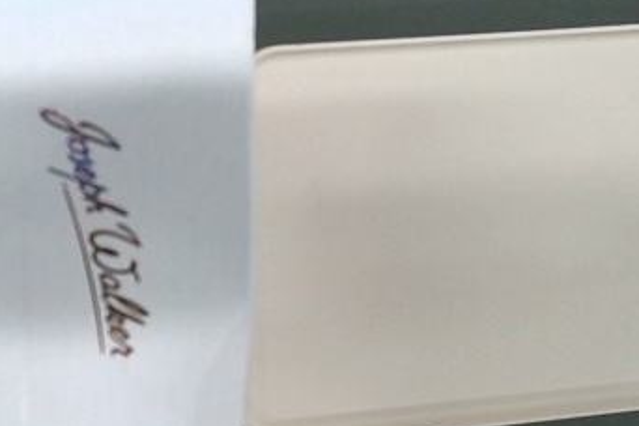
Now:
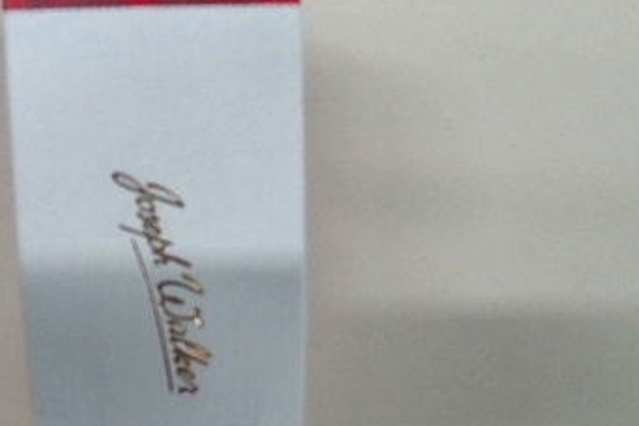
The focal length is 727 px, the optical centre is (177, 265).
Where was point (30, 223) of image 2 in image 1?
moved
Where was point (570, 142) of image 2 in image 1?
[518, 125]
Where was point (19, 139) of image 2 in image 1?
moved
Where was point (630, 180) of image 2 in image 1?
[542, 138]
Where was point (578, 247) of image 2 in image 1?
[521, 166]
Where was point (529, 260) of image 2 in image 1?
[501, 173]
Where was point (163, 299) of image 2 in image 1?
moved
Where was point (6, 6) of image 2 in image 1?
moved
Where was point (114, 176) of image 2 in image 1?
moved
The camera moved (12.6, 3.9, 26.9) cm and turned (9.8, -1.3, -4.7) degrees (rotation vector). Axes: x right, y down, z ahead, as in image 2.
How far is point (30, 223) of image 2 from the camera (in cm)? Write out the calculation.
Match in image 1: it moved, so can't triangulate
Depth ~ 9.5 cm
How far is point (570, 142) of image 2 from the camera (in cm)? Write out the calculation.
Match in image 1: (518, 125)
Lens distortion: small
Without the rotation = (518, 125) rotated by (-9.8, 1.3, 4.7) degrees = (538, 279)
Shift in y = 279 - 142 = 137 px
Pixels from centre = 279 - 265 = 14 px
Depth = (focal length * move down - pixels from centre * move ahead) / shift = (727 * 3.9 - 14 * 26.9) / 137 = (2835.3 - 376.6) / 137 = 2458.7 / 137 = 17.9 cm
